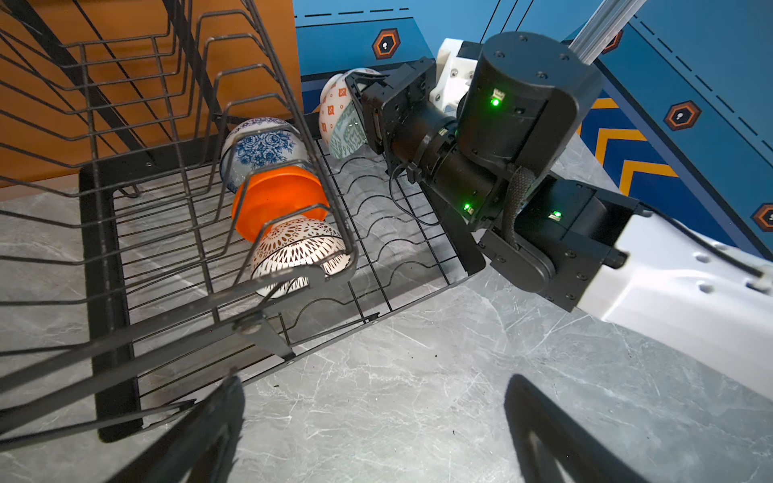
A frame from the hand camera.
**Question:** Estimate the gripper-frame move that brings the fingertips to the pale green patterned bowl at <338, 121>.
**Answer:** left: 4.0 cm, up: 5.9 cm, forward: 27.6 cm

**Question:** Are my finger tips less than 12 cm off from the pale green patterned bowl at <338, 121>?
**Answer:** no

